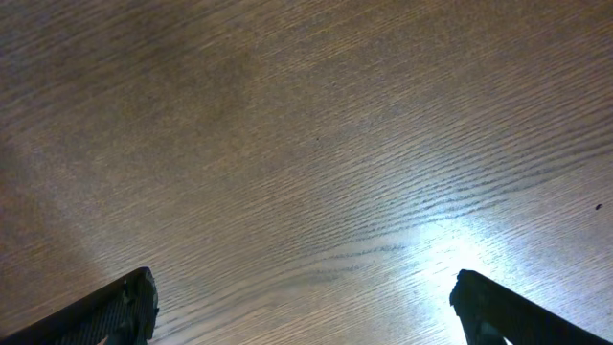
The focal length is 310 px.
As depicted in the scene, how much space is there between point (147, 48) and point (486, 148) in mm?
218

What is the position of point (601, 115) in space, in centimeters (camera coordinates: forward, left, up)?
(20.2, -19.6, 3.7)

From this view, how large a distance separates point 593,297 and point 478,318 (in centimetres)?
23.1

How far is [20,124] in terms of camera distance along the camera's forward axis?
0.182 m

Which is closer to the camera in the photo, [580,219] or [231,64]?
[231,64]

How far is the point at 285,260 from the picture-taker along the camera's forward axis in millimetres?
209

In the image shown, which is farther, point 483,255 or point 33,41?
point 483,255

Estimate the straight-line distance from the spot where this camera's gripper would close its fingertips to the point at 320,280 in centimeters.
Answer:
12.6

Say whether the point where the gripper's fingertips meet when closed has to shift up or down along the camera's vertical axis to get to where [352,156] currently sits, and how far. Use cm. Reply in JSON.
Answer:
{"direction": "up", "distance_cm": 4.4}

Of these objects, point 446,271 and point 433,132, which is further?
point 446,271

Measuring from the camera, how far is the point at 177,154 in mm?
191

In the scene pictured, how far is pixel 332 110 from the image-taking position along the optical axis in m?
0.191

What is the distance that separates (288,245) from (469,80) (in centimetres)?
15.6

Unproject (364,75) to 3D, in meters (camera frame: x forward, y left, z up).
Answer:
(0.188, -0.037, 0.058)

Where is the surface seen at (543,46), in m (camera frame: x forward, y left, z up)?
(0.191, -0.149, 0.078)

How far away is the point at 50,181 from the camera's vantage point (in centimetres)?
18.9

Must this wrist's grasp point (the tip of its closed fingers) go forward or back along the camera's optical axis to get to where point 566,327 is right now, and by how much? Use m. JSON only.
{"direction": "back", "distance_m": 0.034}

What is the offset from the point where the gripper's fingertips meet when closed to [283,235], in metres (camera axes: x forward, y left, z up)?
(0.111, 0.013, -0.007)

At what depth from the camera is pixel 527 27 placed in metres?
0.189

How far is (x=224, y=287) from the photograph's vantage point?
8.27 inches

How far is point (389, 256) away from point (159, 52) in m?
0.194

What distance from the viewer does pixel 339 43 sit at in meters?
0.184

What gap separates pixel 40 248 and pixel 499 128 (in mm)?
305

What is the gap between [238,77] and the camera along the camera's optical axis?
184mm

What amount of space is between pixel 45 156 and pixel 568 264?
358 mm
